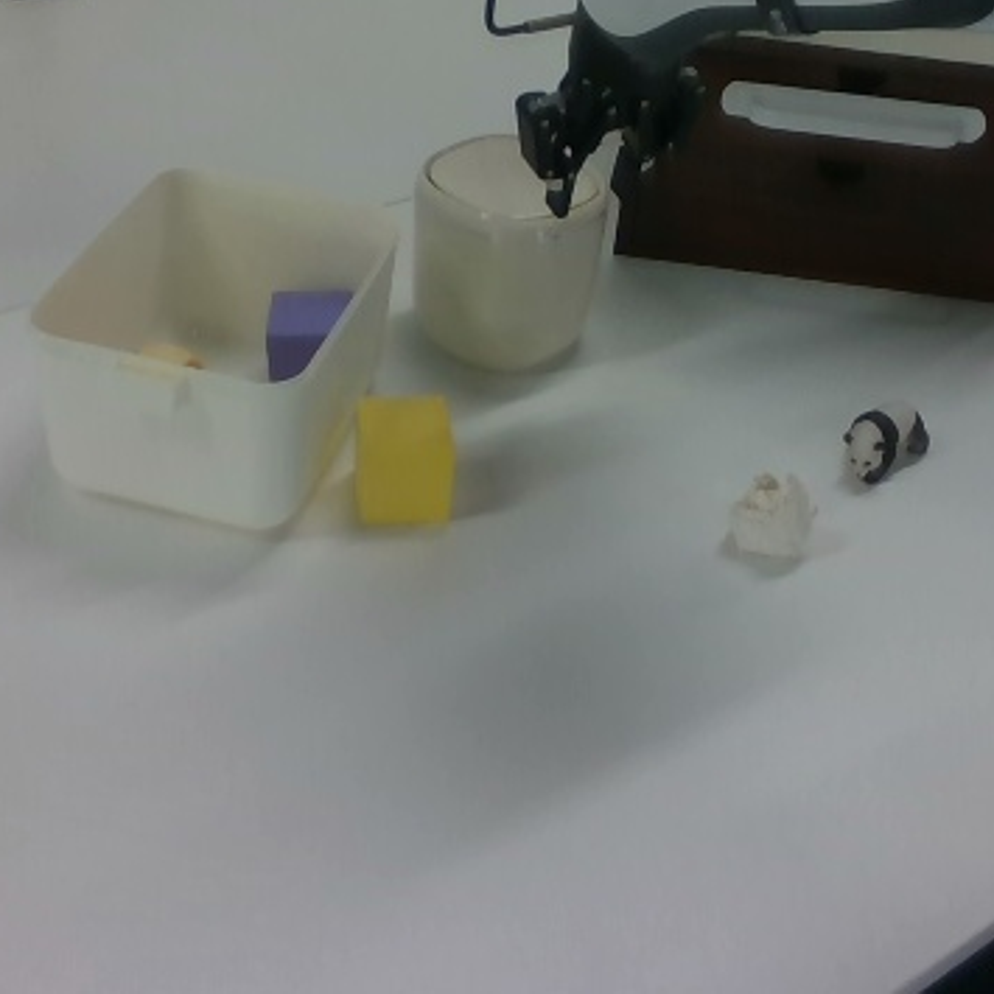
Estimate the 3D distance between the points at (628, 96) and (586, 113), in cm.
3.1
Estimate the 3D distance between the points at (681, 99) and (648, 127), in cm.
3.5
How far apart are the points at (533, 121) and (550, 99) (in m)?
0.02
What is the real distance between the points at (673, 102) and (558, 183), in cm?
9.7
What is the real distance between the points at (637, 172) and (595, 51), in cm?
13.2
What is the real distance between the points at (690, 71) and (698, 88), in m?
0.01
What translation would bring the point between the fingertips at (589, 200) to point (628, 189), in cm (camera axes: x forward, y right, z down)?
-0.1, 2.7, -0.8
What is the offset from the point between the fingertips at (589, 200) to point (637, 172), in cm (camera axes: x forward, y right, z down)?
-1.6, 3.2, -1.8
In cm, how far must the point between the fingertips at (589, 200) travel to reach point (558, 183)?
4.7
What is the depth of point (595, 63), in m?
1.07
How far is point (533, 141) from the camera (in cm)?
111.1
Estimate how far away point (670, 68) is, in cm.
107.7
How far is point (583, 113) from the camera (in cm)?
110.9
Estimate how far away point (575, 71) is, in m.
1.09
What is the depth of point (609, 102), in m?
1.11
